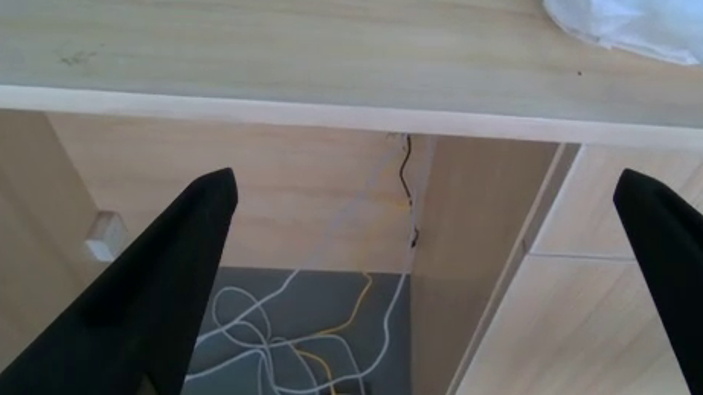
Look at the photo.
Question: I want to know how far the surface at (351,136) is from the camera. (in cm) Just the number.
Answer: 95.8

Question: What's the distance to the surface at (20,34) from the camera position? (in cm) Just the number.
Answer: 37.1

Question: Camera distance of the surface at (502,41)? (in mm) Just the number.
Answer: 374

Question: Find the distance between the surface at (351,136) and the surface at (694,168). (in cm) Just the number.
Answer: 67.0

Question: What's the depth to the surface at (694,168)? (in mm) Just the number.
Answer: 341

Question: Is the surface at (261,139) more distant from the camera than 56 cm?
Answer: yes

